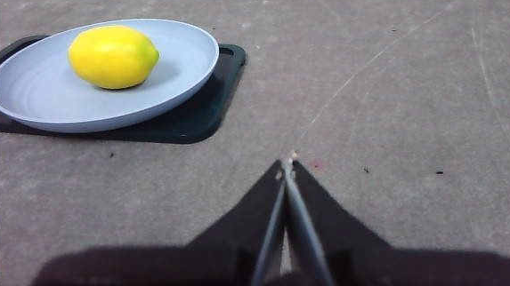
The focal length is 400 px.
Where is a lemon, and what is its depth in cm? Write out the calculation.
Location: (112, 56)
Endpoints: (97, 85), (126, 27)
Size in pixels = √((126 − 97)² + (85 − 27)²) = 65 px
True size ≈ 5.8 cm
Distance from the camera = focal length × true size / size in pixels = 400 × 5.8 / 65 = 35.7 cm
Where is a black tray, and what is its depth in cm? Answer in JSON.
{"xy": [193, 121], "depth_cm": 33.9}
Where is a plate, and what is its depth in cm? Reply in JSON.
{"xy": [39, 90], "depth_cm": 36.9}
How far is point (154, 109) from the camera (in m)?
0.32
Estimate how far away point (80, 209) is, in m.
0.27
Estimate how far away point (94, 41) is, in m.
0.34
